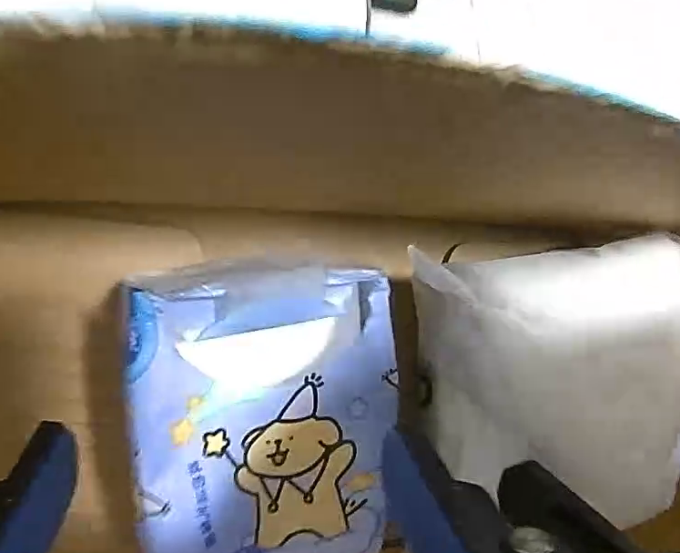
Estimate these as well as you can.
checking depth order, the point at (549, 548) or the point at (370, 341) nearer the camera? It looks like the point at (549, 548) is nearer.
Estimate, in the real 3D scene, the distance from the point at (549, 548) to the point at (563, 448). They're about 74 mm apart.
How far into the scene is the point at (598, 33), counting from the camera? Around 1191 mm.
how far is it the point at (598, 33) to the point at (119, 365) Roughly 1408 mm.
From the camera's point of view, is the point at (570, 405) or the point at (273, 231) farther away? The more distant is the point at (273, 231).
